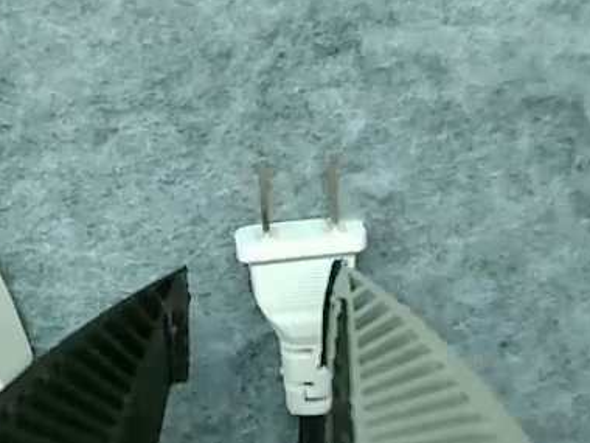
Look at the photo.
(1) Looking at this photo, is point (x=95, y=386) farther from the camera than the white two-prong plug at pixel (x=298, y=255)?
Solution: No
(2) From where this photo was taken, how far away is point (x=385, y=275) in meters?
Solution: About 0.146 metres
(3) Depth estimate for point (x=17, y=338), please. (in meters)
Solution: About 0.138 metres
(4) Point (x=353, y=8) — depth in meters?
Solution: About 0.128 metres
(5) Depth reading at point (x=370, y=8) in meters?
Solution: About 0.128 metres
